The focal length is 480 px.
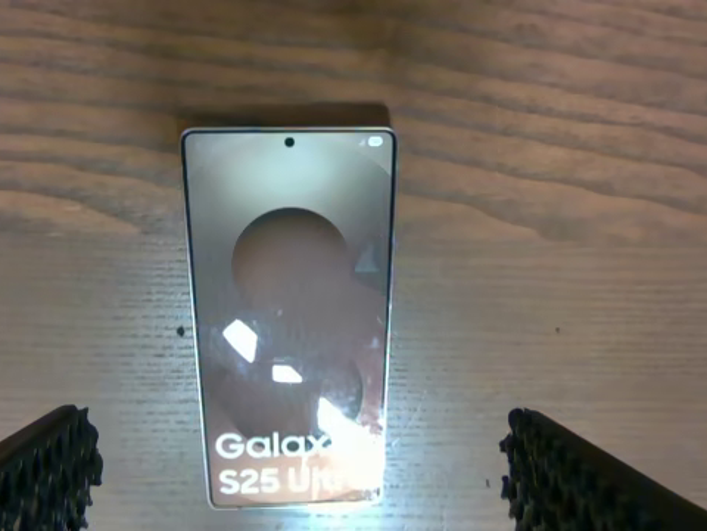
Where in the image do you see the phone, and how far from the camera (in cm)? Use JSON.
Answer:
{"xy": [285, 295], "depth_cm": 18.6}

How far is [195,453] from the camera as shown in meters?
0.20

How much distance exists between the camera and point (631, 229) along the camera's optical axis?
0.20 meters

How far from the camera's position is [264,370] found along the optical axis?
189 millimetres

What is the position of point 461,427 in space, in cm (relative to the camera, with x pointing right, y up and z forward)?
(4.8, -7.3, 22.0)

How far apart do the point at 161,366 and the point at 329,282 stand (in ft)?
0.25

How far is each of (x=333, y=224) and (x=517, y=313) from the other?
0.293ft

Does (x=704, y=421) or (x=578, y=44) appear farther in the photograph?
(x=704, y=421)

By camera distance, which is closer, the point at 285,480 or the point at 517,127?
the point at 517,127

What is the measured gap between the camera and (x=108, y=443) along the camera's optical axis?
0.20 meters

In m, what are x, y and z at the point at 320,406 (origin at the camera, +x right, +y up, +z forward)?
(-0.014, -0.058, 0.198)

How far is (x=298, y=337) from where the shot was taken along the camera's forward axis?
0.626 ft

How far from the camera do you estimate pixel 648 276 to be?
0.21 m

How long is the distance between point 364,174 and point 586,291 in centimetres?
11.0

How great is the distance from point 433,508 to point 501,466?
3.8 centimetres

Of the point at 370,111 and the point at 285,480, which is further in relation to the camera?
the point at 285,480

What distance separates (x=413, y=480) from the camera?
0.738 feet

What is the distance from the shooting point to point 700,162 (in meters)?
0.20
